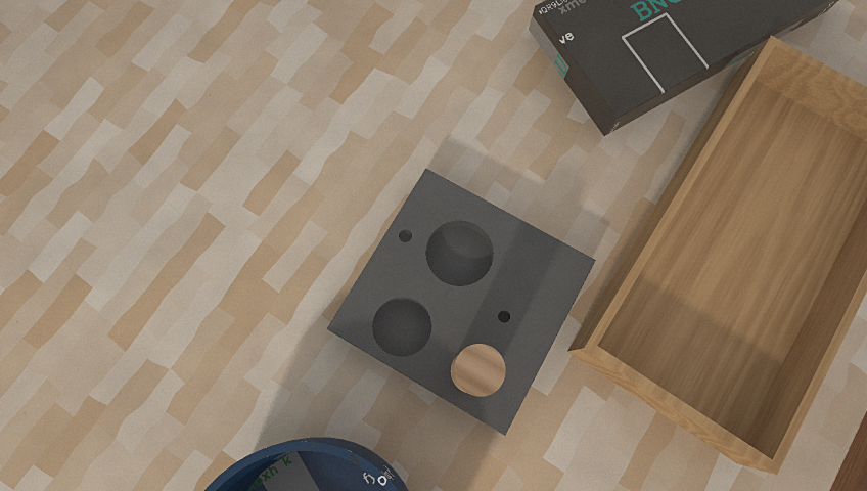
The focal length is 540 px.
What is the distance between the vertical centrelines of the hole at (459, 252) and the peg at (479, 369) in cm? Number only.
7.0

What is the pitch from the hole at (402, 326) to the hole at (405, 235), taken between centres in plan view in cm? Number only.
5.5

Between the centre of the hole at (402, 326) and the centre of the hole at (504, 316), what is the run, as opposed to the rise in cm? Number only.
6.0

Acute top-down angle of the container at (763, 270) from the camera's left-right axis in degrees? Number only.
56

